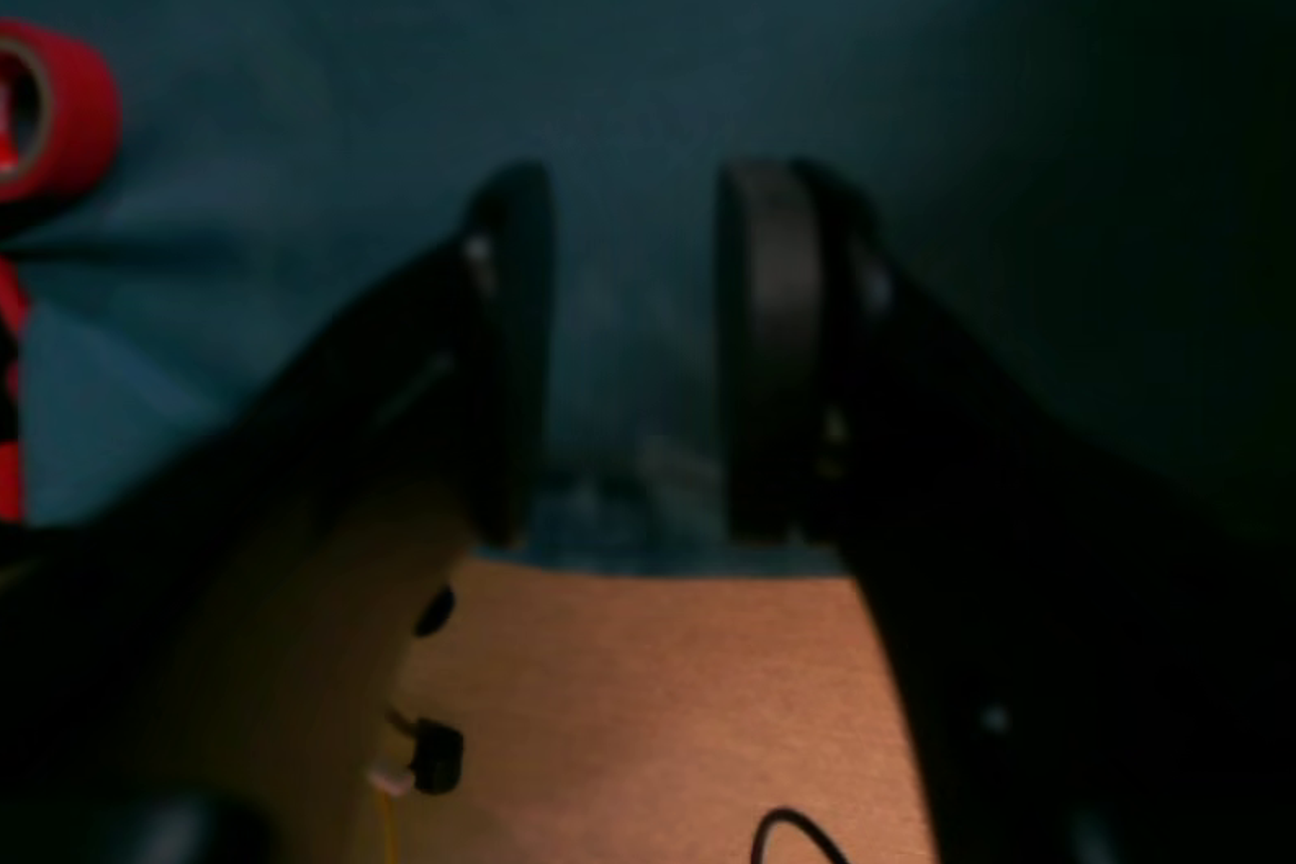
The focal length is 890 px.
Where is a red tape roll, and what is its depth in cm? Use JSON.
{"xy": [25, 117], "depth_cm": 24.6}
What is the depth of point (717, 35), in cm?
18.0
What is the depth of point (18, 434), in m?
0.230
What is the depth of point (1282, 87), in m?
0.148
